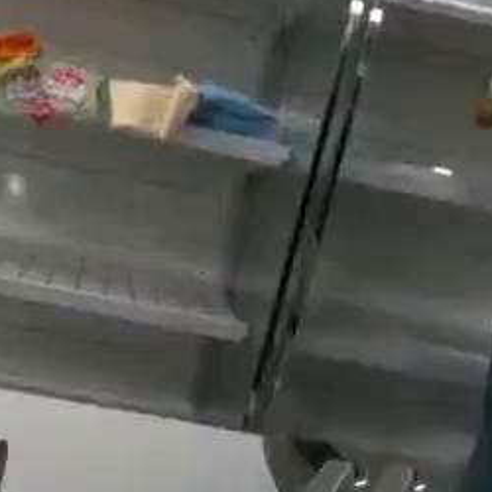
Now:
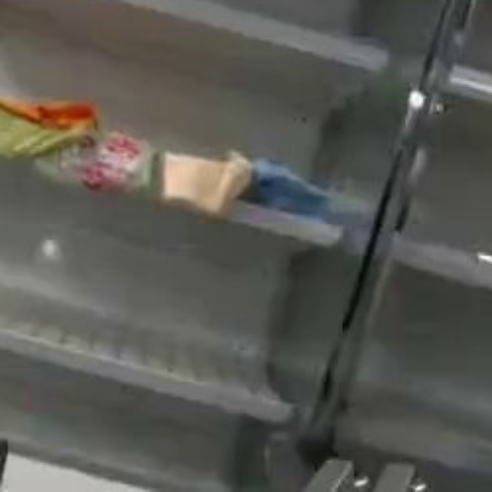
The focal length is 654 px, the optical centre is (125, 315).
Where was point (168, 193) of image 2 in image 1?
[116, 122]
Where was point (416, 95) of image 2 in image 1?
[355, 6]
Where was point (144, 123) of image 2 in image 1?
[89, 48]
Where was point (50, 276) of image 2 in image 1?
[6, 213]
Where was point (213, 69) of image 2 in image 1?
out of view
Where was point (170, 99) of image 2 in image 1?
[115, 23]
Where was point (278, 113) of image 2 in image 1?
[225, 32]
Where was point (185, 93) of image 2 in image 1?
[131, 16]
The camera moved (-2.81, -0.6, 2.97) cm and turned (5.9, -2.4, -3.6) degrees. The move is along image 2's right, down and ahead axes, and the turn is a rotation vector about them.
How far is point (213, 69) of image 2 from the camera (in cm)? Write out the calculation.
Same point in image 1: out of view, so can't triangulate
Depth ≈ 150.7 cm
